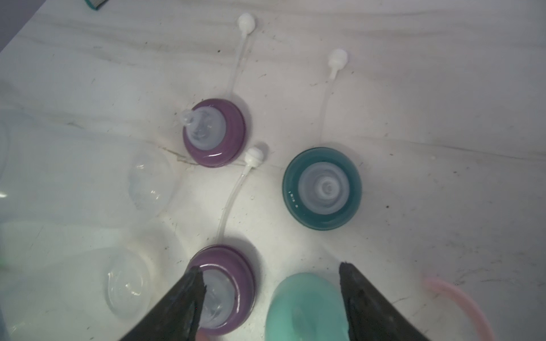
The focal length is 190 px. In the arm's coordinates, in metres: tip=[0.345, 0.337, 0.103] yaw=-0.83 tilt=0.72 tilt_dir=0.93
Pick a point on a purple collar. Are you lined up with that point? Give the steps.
Purple collar: at (239, 275)
Spot straight below the gripper: (285, 248)
Gap right in the picture: about -0.037 m
Gap up in the picture: about -0.018 m
Picture right, in the arm's axes = (cos(yaw), sin(yaw)) = (cos(-0.83), sin(-0.83)) = (0.675, -0.738)
Picture up, in the arm's axes = (-sin(yaw), cos(yaw)) = (0.738, 0.675)
Move = gap right * picture right + gap up * picture up = -0.037 * (0.675, -0.738) + (-0.018) * (0.738, 0.675) = (-0.038, 0.015) m
Target = tip + move = (0.345, 0.337) + (-0.038, 0.015) = (0.307, 0.352) m
Distance to move = sqrt((-0.038)^2 + 0.015^2) = 0.041 m
Lined up (within 0.02 m)? 0.041 >= 0.02, so no
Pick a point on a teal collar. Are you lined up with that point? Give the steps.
Teal collar: at (322, 188)
Spot straight below the gripper: (285, 248)
Gap right in the picture: about 0.033 m
Gap up in the picture: about 0.047 m
Picture right, in the arm's axes = (cos(yaw), sin(yaw)) = (cos(-0.83), sin(-0.83)) = (0.675, -0.738)
Picture up, in the arm's axes = (-sin(yaw), cos(yaw)) = (0.738, 0.675)
Move = gap right * picture right + gap up * picture up = 0.033 * (0.675, -0.738) + 0.047 * (0.738, 0.675) = (0.057, 0.007) m
Target = tip + move = (0.345, 0.337) + (0.057, 0.007) = (0.402, 0.344) m
Distance to move = sqrt(0.057^2 + 0.007^2) = 0.057 m
Lined up (within 0.02 m)? 0.057 >= 0.02, so no
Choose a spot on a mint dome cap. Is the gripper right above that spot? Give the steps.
Mint dome cap: at (304, 307)
Spot straight below the gripper: (285, 248)
Gap right in the picture: about 0.016 m
Gap up in the picture: about -0.033 m
Picture right, in the arm's axes = (cos(yaw), sin(yaw)) = (cos(-0.83), sin(-0.83)) = (0.675, -0.738)
Picture up, in the arm's axes = (-sin(yaw), cos(yaw)) = (0.738, 0.675)
Move = gap right * picture right + gap up * picture up = 0.016 * (0.675, -0.738) + (-0.033) * (0.738, 0.675) = (-0.014, -0.034) m
Target = tip + move = (0.345, 0.337) + (-0.014, -0.034) = (0.331, 0.303) m
Distance to move = sqrt((-0.014)^2 + (-0.034)^2) = 0.037 m
Lined up (within 0.02 m)? 0.037 >= 0.02, so no
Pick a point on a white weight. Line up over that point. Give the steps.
White weight: at (338, 57)
Spot straight below the gripper: (285, 248)
Gap right in the picture: about 0.055 m
Gap up in the picture: about 0.168 m
Picture right, in the arm's axes = (cos(yaw), sin(yaw)) = (cos(-0.83), sin(-0.83)) = (0.675, -0.738)
Picture up, in the arm's axes = (-sin(yaw), cos(yaw)) = (0.738, 0.675)
Move = gap right * picture right + gap up * picture up = 0.055 * (0.675, -0.738) + 0.168 * (0.738, 0.675) = (0.161, 0.073) m
Target = tip + move = (0.345, 0.337) + (0.161, 0.073) = (0.506, 0.410) m
Distance to move = sqrt(0.161^2 + 0.073^2) = 0.177 m
Already lined up (within 0.02 m)? 0.177 >= 0.02, so no
